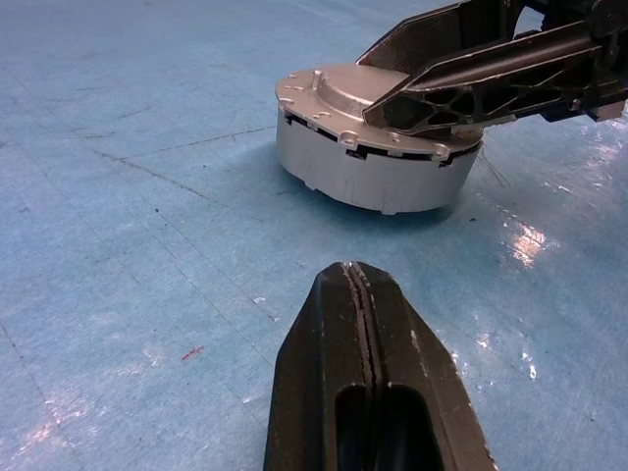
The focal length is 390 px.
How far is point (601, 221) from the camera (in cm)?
19.7
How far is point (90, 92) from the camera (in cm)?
23.4
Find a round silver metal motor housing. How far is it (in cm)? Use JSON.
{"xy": [369, 167], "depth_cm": 14.8}
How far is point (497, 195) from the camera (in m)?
0.202
